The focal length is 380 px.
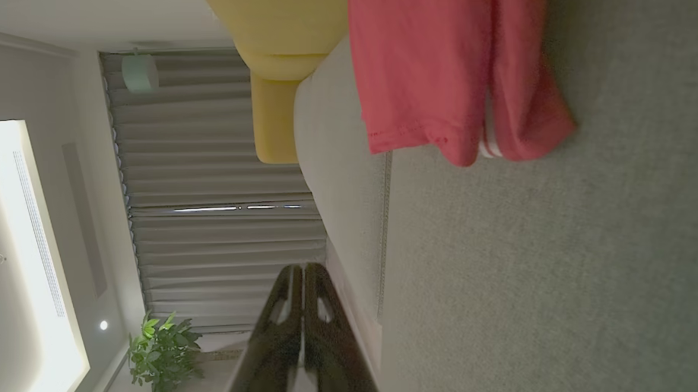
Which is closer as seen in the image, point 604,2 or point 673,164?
point 673,164

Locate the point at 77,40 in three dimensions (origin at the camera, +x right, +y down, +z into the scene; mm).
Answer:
(-1967, -1145, 2616)

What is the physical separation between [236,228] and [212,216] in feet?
0.879

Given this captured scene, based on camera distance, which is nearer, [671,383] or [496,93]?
[671,383]

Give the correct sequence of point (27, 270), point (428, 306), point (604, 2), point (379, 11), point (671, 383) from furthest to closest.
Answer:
point (27, 270), point (428, 306), point (379, 11), point (604, 2), point (671, 383)

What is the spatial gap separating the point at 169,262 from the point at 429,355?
4.001 meters

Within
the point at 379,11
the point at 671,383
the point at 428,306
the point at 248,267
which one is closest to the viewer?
the point at 671,383

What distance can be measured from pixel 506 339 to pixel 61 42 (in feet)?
11.570

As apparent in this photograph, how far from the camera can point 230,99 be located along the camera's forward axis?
11.323 feet

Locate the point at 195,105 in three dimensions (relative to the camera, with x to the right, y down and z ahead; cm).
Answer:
(-140.4, -82.8, 340.7)

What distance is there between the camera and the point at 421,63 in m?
0.203

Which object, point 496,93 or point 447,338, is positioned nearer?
point 496,93

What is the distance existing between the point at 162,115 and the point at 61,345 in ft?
7.157

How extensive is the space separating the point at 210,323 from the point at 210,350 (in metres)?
0.454

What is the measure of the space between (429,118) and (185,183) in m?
3.716

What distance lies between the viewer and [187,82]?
3351 mm

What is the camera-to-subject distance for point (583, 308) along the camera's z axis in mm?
147

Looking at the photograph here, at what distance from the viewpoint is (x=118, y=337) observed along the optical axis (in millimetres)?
3673

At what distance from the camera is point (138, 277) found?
11.937 feet

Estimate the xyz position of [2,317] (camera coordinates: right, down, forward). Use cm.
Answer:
(-231.8, 79.2, 211.4)

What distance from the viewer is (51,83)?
2.831 metres

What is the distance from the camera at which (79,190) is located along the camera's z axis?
3.146m

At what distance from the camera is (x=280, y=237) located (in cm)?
386.7
